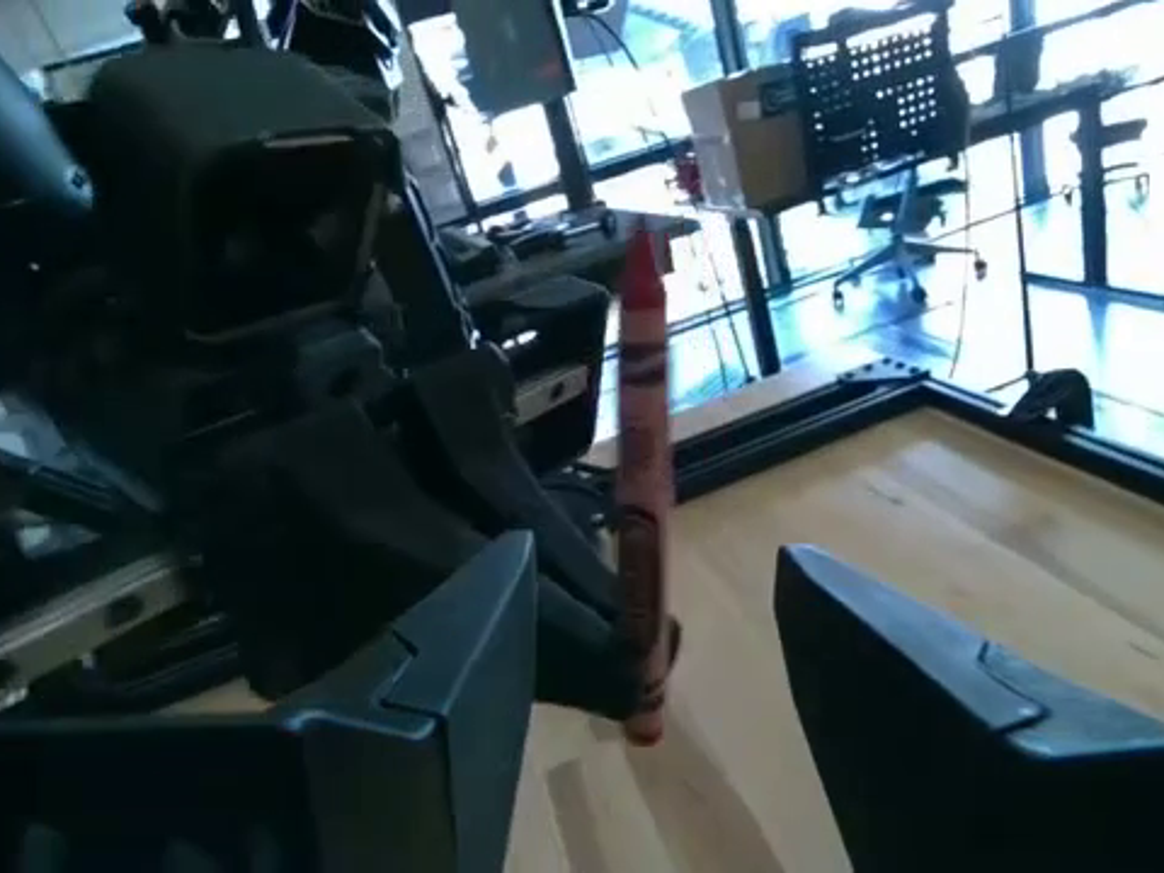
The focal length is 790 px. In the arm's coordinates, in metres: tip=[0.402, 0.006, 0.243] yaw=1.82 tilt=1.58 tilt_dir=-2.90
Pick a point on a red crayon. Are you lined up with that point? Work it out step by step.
Red crayon: pixel (643, 495)
Where the gripper would land if lowered vertically: below the picture
Error right in the picture ≈ -0.003 m
Error up in the picture ≈ 0.010 m
Picture right, in the arm's axes = (cos(yaw), sin(yaw)) = (cos(1.82), sin(1.82)) = (-0.247, 0.969)
Picture up, in the arm's axes = (-sin(yaw), cos(yaw)) = (-0.969, -0.247)
Move = error right × picture right + error up × picture up = -0.003 × (-0.247, 0.969) + 0.010 × (-0.969, -0.247) = (-0.009, -0.005) m
New position = tip + move = (0.402, 0.006) + (-0.009, -0.005) = (0.393, 0.001) m
Distance to move = √((-0.009)² + (-0.005)²) = 0.010 m
Lined up (within 0.02 m)? 0.010 < 0.02, so yes
